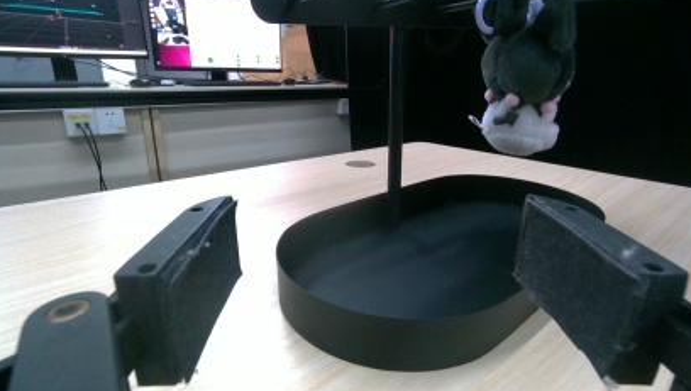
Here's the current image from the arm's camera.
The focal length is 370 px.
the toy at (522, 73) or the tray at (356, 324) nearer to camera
The tray.
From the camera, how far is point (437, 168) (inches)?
22.7 inches.
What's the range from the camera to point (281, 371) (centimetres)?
17.9 centimetres.
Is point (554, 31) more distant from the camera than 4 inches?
Yes.
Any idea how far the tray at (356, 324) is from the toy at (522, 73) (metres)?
0.215 metres.
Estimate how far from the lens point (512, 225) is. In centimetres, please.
34.2 centimetres.
